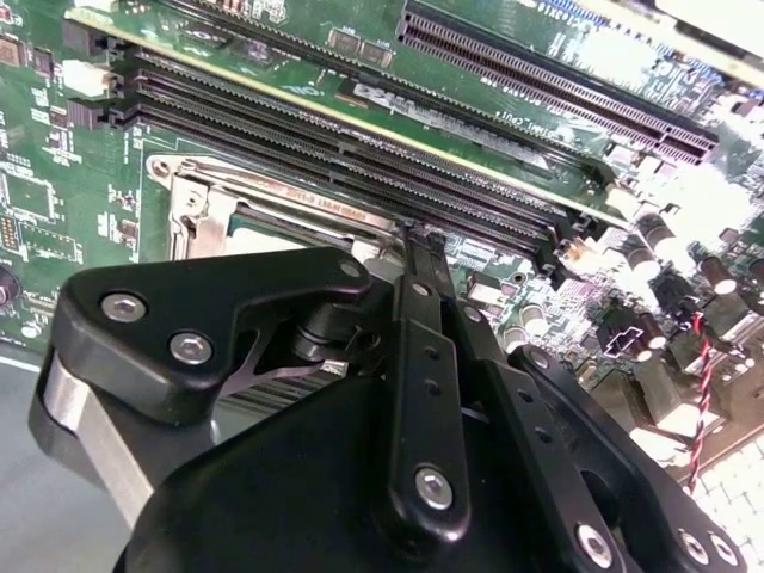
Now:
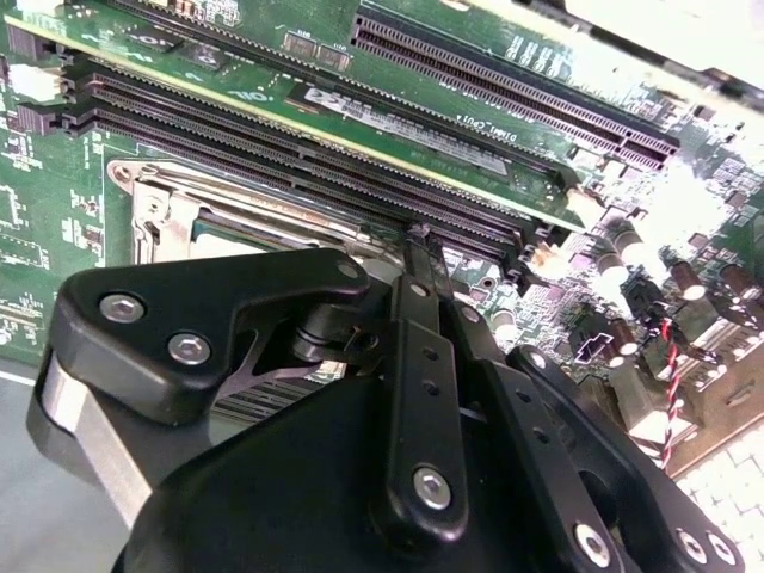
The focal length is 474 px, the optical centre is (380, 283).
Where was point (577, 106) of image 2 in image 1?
[618, 102]
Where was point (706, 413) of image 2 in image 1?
[733, 406]
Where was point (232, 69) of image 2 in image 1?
[281, 65]
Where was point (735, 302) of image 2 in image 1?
[762, 297]
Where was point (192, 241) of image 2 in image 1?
[228, 236]
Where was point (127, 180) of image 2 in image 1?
[165, 175]
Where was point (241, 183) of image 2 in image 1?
[279, 178]
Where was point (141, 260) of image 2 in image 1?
[176, 254]
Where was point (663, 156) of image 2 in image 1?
[701, 152]
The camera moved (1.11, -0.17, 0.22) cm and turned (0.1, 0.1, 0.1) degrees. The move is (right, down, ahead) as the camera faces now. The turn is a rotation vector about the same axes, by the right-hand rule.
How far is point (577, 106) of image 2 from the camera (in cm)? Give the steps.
Match in image 1: (618, 102)
Lens distortion: small
With the camera's turn undone = (618, 102) rotated by (-0.1, -0.1, -0.1) degrees = (616, 103)
Shift in x = 616 - 577 = 39 px
Pixels from centre = 616 - 380 = 236 px
Depth = (focal length * move right - pixels from centre * move ahead) / shift = (474 * 1.11 - 236 * 0.22) / 39 = (526.14 - 51.92) / 39 = 474.22 / 39 = 12.2 cm
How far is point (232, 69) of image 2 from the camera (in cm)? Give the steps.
Match in image 1: (281, 65)
Lens distortion: small
With the camera's turn undone = (281, 65) rotated by (-0.1, -0.1, -0.1) degrees = (280, 66)
Shift in x = 280 - 232 = 48 px
Pixels from centre = 280 - 380 = -100 px
Depth = (focal length * move right - pixels from centre * move ahead) / shift = (474 * 1.11 - (-100) * 0.22) / 48 = (526.14 - (-22)) / 48 = 548.14 / 48 = 11.4 cm
